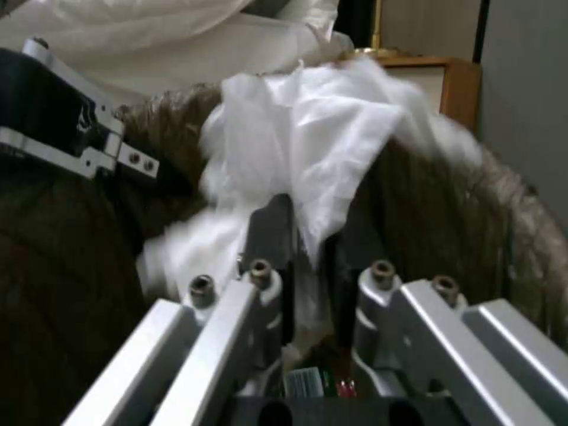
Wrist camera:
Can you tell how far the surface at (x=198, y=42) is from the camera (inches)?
25.2 in

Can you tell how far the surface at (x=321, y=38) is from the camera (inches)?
35.2 in

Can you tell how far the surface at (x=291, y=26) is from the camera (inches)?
33.6 in

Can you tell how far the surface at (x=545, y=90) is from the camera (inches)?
29.4 in

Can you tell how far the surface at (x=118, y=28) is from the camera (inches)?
20.2 in

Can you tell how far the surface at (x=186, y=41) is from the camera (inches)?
24.4 in

